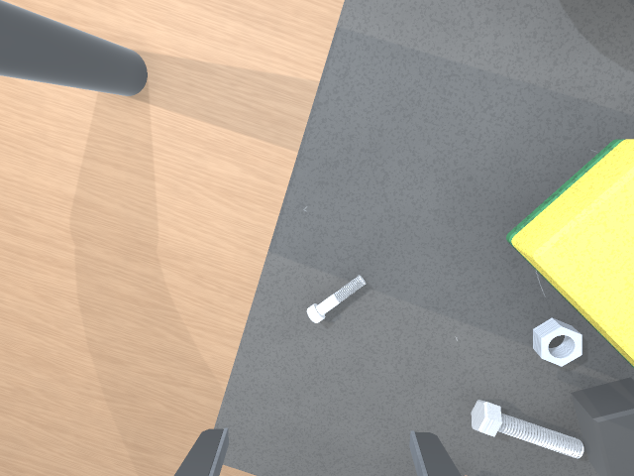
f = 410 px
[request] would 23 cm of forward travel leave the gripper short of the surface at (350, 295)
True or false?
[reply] false
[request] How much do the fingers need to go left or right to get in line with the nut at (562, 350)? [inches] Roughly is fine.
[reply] 5 in to the right.
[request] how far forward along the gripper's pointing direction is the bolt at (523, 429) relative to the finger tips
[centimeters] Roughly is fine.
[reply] About 10 cm.
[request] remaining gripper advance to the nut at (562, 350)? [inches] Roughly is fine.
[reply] 4 in.
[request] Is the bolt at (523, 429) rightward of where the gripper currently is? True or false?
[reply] true
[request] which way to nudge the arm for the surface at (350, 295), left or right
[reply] Right, no doubt.
